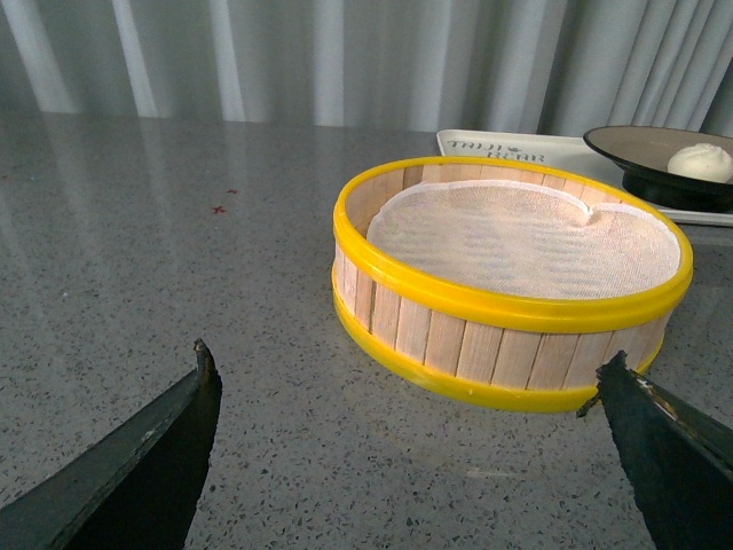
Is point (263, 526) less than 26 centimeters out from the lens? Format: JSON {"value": true}
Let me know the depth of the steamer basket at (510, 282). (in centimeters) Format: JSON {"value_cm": 29.0}
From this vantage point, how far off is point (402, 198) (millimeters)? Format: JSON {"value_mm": 362}
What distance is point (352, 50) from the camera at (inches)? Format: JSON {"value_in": 26.1}
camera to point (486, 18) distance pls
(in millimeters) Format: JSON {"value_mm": 643}
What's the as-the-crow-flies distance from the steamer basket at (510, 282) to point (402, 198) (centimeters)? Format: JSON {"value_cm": 11.6}
